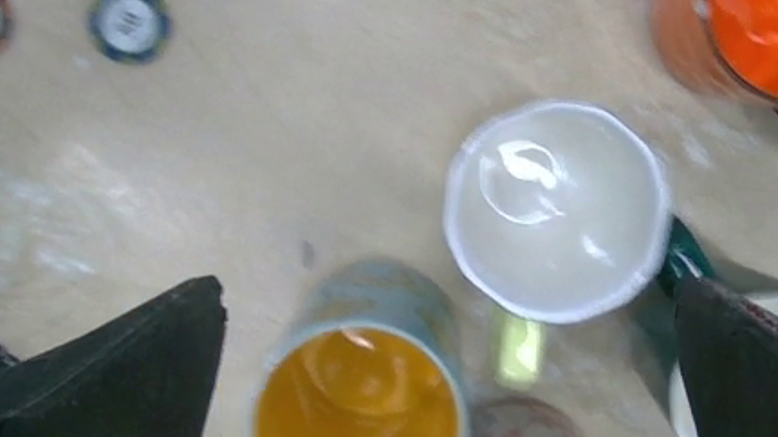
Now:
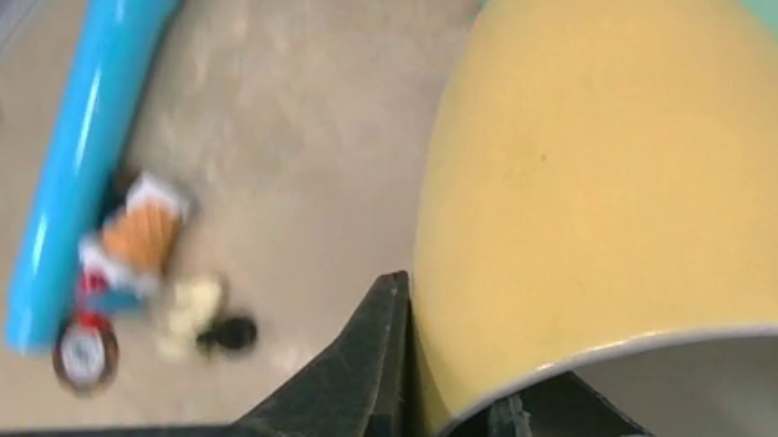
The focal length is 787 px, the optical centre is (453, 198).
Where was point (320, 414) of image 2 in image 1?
on the gripper
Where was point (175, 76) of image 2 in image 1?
out of view
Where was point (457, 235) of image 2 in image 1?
moved
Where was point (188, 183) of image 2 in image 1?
out of view
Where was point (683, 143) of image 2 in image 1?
out of view
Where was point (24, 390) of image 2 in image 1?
out of view
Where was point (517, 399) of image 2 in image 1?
on the gripper
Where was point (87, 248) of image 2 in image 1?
out of view
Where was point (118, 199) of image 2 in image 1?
out of view
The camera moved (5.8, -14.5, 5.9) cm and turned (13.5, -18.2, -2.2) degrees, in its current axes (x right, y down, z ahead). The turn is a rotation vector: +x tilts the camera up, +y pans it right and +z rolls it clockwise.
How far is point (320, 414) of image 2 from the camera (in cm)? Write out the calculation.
Match in image 1: it moves with the camera, so can't triangulate
Depth by eye ≈ 8.3 cm
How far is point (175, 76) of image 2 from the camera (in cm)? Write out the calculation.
Match in image 1: out of view, so can't triangulate
Depth by eye ≈ 40.7 cm
